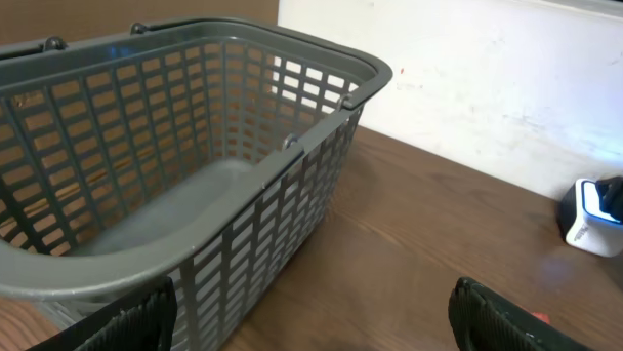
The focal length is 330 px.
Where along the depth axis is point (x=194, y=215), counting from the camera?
It's about 514mm away.
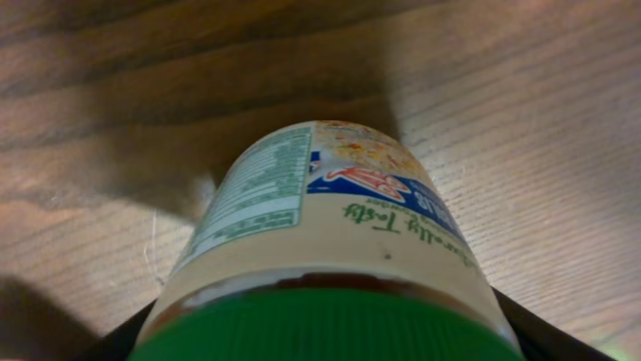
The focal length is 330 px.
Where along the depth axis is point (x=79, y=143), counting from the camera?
It's about 92mm away.
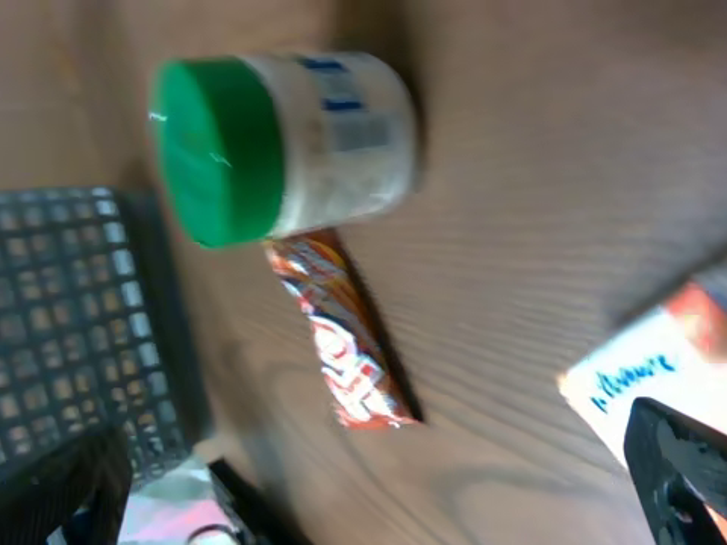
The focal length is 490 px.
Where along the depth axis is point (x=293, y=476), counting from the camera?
It's about 431mm away.
